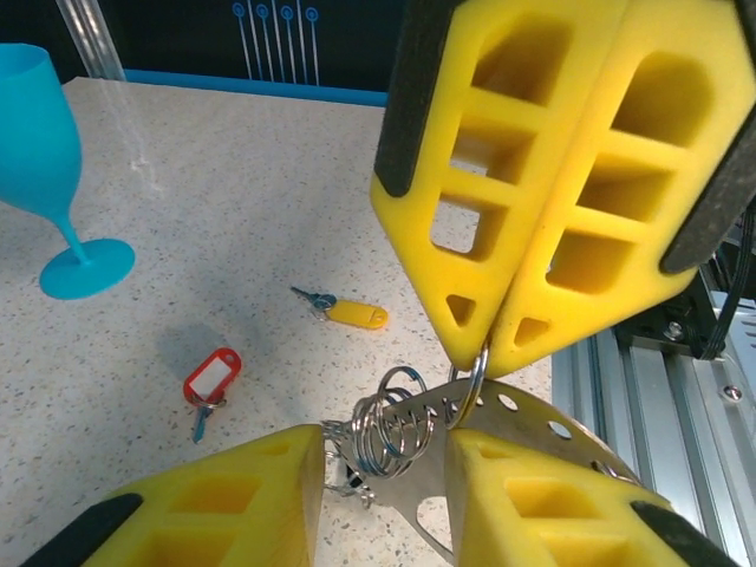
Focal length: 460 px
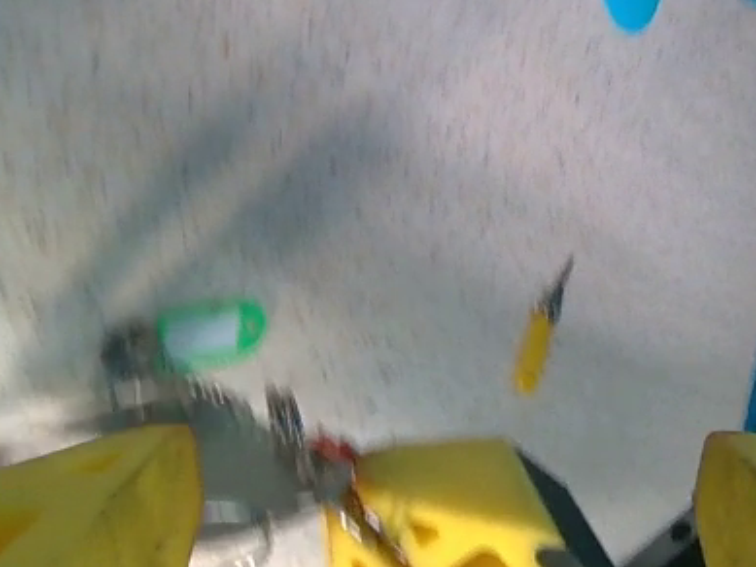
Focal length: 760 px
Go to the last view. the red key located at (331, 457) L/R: Left
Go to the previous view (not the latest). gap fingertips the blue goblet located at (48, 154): 32 cm
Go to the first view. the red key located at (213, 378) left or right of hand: Left
